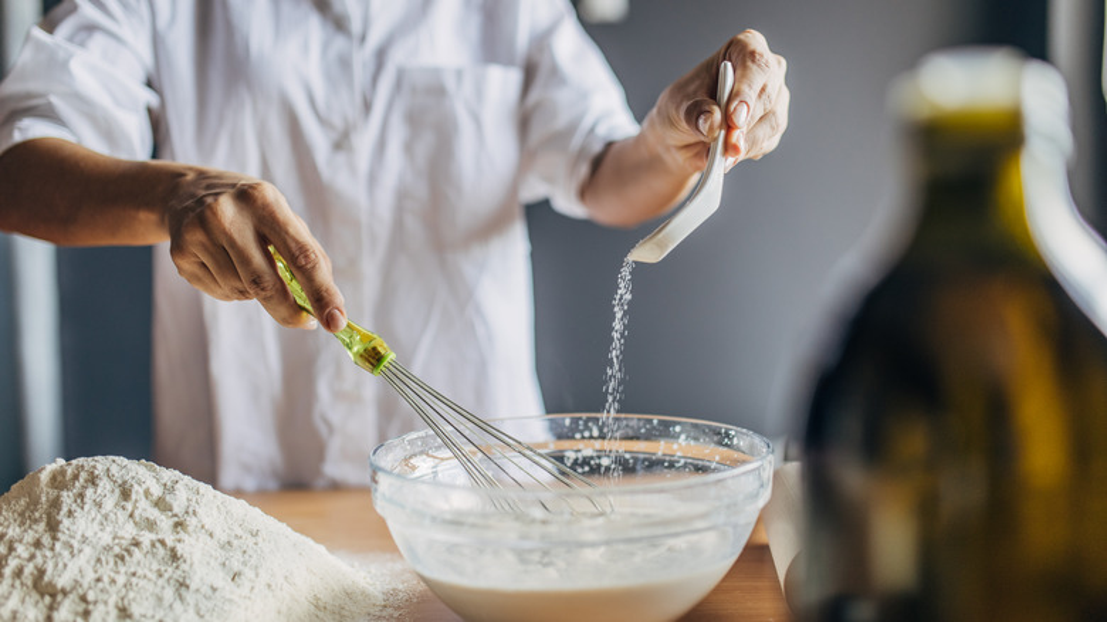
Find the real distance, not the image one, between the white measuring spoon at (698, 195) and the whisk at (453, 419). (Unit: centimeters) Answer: 18.0 centimeters.
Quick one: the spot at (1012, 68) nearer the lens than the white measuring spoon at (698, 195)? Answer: Yes.
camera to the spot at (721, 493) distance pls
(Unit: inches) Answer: 20.8 inches.
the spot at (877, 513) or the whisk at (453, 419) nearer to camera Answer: The spot at (877, 513).
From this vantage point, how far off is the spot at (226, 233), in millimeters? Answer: 701 millimeters.
